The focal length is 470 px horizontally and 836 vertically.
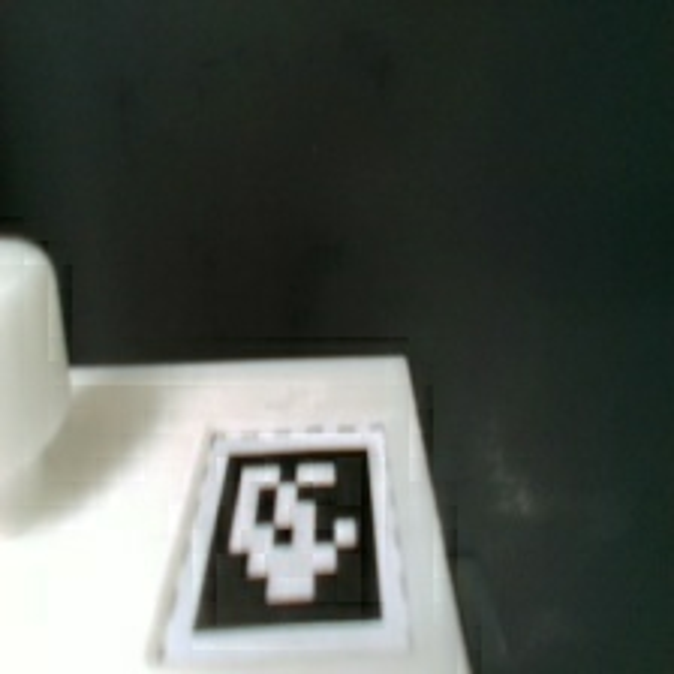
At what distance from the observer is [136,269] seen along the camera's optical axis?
134mm

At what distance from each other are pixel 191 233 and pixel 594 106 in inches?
4.28

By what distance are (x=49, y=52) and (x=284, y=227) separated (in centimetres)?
6.4

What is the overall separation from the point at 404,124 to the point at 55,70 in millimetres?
91

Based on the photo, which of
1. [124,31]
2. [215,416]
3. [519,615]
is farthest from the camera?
[519,615]

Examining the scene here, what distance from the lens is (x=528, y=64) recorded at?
12.2 centimetres

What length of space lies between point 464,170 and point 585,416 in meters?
0.056

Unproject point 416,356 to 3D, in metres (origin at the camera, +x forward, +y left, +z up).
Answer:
(0.137, -0.022, -0.004)

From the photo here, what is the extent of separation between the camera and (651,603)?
0.153 meters

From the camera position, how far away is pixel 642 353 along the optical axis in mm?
137

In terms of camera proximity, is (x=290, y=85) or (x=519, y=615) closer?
(x=290, y=85)

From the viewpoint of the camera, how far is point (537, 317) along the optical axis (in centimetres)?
13.5

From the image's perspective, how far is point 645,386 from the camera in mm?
138

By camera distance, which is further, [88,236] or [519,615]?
[519,615]

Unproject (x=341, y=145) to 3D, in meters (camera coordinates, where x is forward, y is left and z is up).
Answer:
(0.126, 0.000, 0.028)

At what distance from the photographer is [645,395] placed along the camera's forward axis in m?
0.139

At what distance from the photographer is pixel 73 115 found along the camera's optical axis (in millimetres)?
125

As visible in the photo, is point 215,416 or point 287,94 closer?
point 215,416

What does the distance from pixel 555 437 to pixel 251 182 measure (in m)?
0.098

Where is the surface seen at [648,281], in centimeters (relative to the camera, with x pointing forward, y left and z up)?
(13.2, -8.5, 0.8)

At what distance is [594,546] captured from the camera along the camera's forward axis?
149 mm

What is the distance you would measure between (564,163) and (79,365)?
139 millimetres

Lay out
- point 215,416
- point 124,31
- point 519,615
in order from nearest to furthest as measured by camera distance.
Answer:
point 215,416
point 124,31
point 519,615
